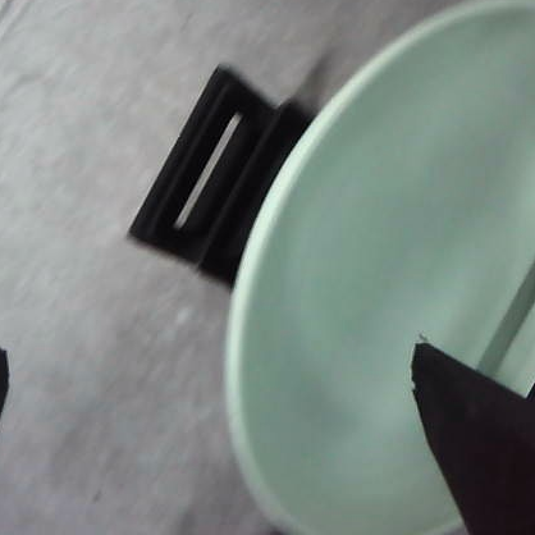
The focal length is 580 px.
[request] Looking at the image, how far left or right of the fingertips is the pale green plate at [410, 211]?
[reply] The lateral move that lines the hand up with the pale green plate is 7.1 centimetres right.
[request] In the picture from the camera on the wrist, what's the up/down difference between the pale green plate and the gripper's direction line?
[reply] In the gripper frame, the vertical correction needed to align with the pale green plate is 0.2 centimetres up.
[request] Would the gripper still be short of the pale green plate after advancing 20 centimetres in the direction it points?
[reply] No
